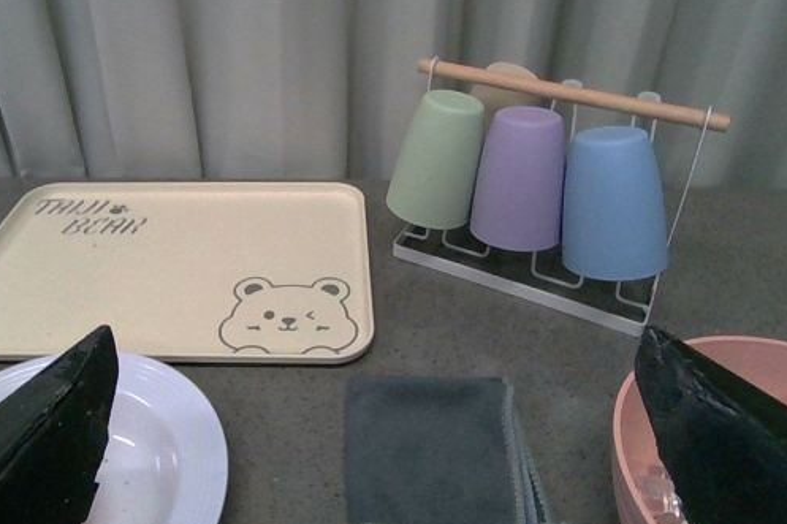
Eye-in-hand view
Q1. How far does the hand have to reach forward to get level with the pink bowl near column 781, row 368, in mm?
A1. approx. 201 mm

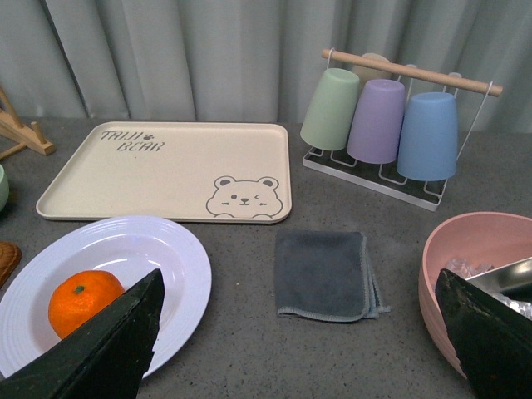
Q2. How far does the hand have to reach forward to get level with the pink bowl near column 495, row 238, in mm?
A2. approx. 226 mm

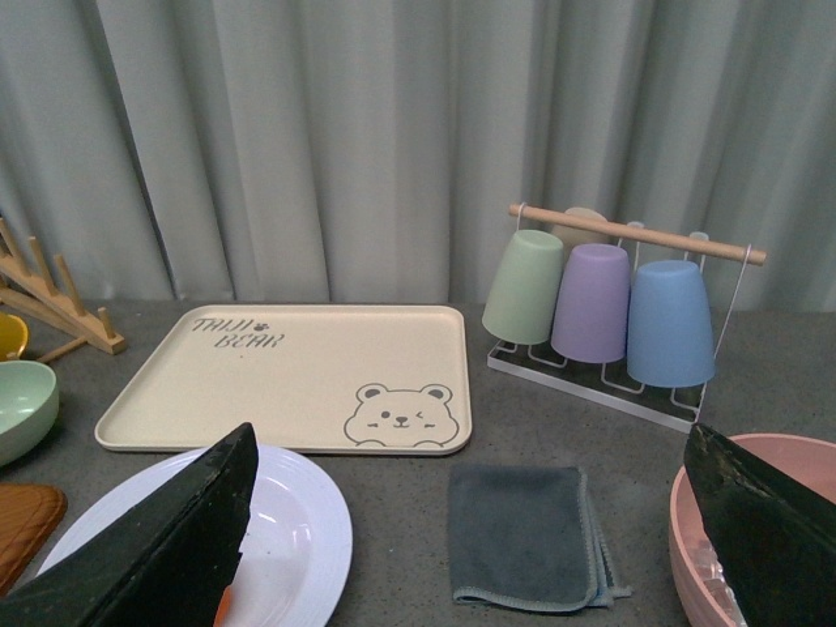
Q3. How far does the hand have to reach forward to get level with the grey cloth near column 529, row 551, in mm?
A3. approx. 179 mm

